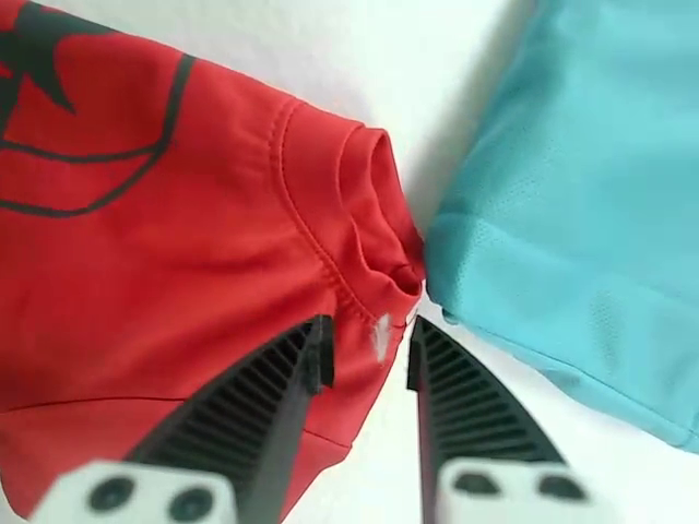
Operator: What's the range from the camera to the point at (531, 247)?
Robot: Looks like 15.3 centimeters.
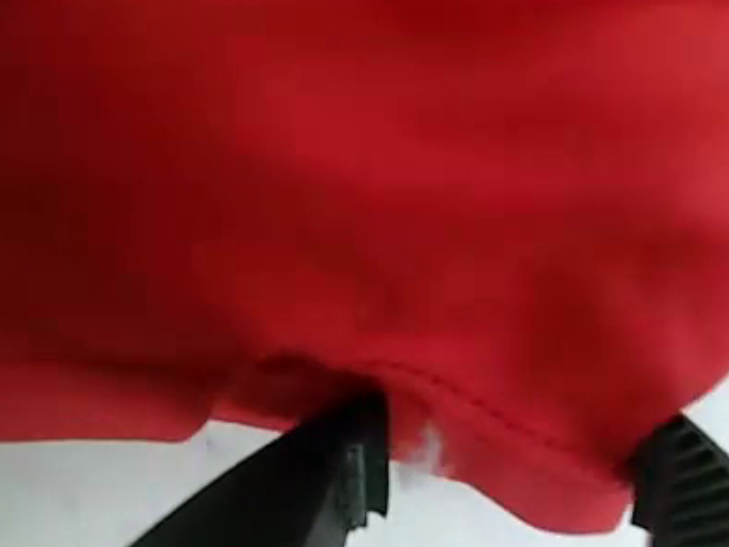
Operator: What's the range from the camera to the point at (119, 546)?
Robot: Looks like 15.0 centimeters.
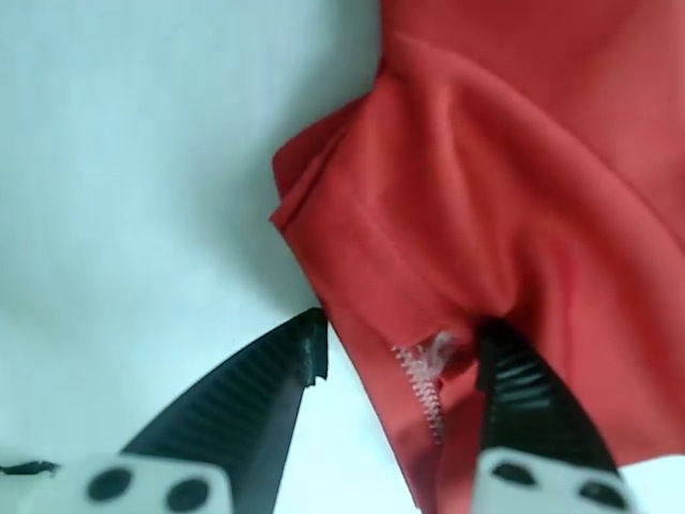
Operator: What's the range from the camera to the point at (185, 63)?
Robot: Looks like 9.2 centimeters.
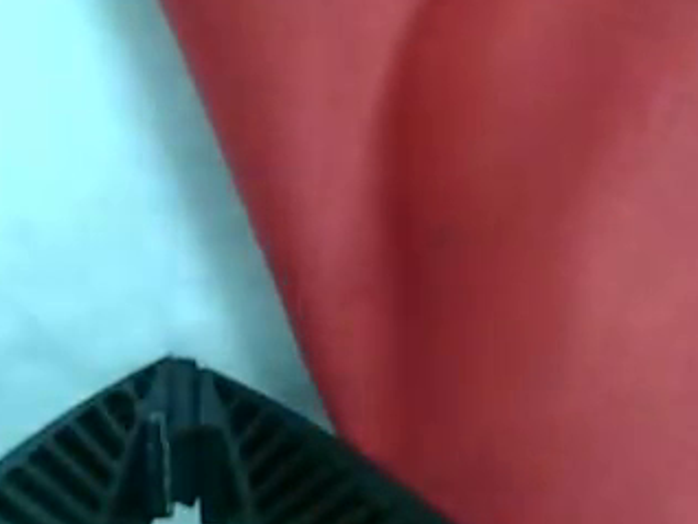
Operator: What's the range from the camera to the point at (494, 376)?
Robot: Looks like 12.6 centimeters.
